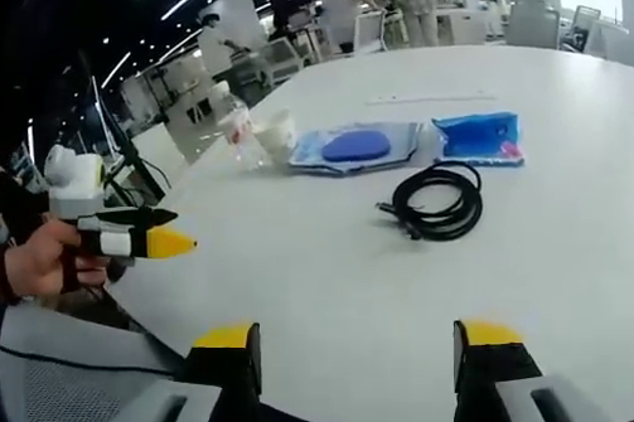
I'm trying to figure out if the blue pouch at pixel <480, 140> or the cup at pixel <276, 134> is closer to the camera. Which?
The blue pouch

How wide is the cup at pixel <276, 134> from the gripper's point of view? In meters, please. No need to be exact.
0.06m

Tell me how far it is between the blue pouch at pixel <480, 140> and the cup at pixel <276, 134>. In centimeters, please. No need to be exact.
30cm

